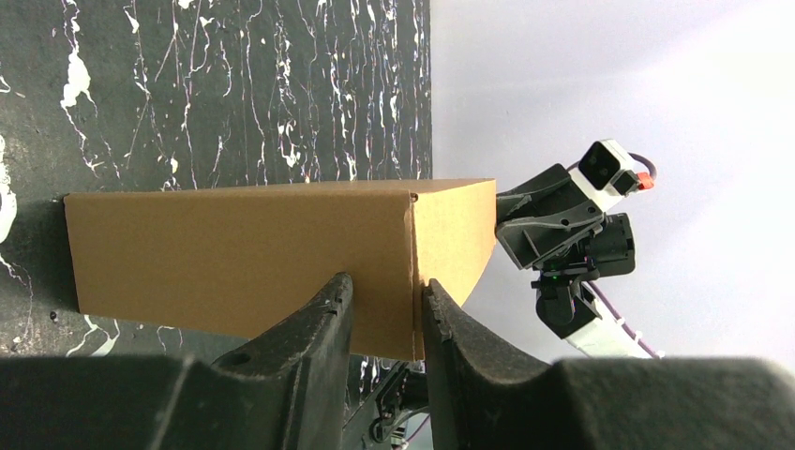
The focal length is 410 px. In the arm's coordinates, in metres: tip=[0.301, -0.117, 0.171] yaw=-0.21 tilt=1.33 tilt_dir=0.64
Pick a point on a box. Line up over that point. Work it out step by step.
Box: pixel (211, 260)
Going straight down, the gripper lands at: (274, 269)
Offset right in the picture ≈ -0.004 m
Offset up in the picture ≈ 0.002 m
Picture right, in the arm's axes = (cos(yaw), sin(yaw)) = (cos(-0.21), sin(-0.21)) = (0.978, -0.208)
Picture up, in the arm's axes = (-sin(yaw), cos(yaw)) = (0.208, 0.978)
Move = offset right × picture right + offset up × picture up = -0.004 × (0.978, -0.208) + 0.002 × (0.208, 0.978) = (-0.003, 0.003) m
Target = tip + move = (0.301, -0.117) + (-0.003, 0.003) = (0.298, -0.114) m
Distance to move = √((-0.003)² + 0.003²) = 0.004 m
Lined up already (within 0.02 m)? 0.004 < 0.02, so yes
